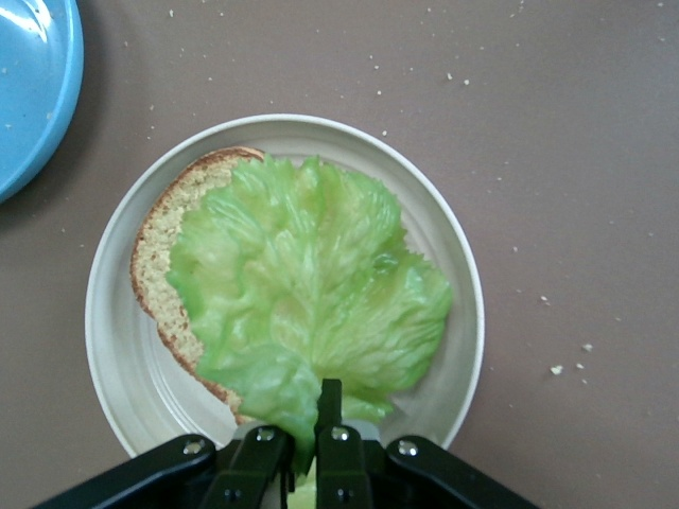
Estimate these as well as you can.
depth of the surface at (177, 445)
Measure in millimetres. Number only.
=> 109
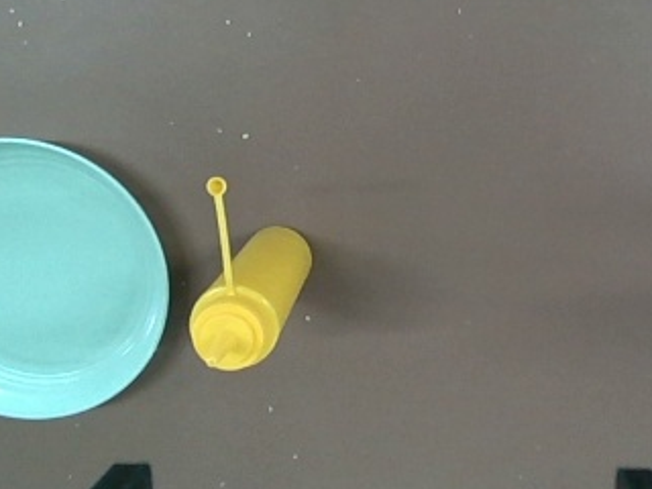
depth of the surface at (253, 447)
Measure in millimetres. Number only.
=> 610
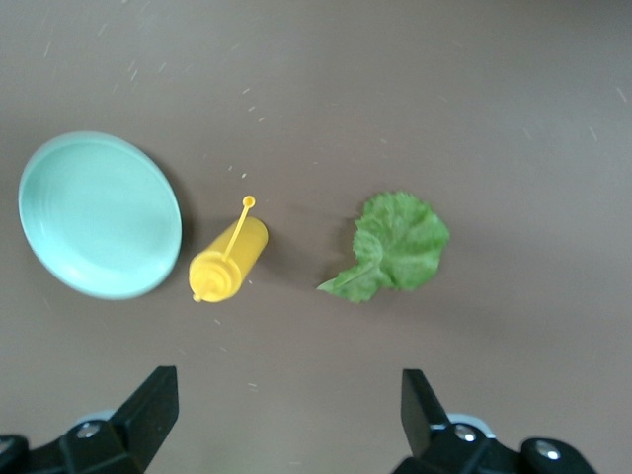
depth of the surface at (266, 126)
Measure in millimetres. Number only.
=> 439
